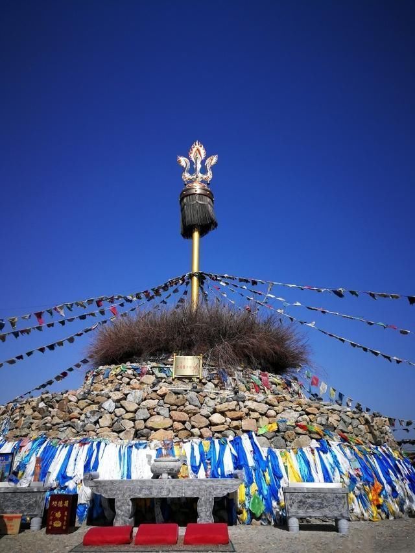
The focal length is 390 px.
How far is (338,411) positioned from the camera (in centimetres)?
1020

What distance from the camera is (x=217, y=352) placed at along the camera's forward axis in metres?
11.3

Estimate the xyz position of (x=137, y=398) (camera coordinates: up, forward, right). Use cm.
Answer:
(-296, 954, -169)

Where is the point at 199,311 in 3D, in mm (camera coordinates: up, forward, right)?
(-1099, 12320, -254)

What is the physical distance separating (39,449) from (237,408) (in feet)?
14.7

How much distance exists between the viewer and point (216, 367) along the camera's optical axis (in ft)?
35.9

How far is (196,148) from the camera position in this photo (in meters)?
15.5

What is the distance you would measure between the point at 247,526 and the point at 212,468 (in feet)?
4.00

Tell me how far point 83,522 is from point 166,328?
5.55m

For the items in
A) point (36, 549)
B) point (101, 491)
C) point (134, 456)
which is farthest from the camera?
point (134, 456)

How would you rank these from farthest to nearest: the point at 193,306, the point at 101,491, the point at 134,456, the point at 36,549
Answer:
the point at 193,306 → the point at 134,456 → the point at 101,491 → the point at 36,549

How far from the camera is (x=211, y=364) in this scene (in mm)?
11086

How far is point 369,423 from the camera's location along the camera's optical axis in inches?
408

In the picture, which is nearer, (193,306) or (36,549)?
(36,549)

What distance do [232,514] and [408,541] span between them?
301 cm

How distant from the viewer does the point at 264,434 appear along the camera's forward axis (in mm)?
8898

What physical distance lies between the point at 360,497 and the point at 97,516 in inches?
206

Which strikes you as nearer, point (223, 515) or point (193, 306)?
point (223, 515)

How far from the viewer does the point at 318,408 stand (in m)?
10.0

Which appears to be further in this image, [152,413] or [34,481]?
[152,413]

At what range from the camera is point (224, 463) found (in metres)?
8.08

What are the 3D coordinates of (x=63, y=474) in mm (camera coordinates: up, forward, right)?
(-4002, 7941, -2906)

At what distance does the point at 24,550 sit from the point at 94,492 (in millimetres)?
1407
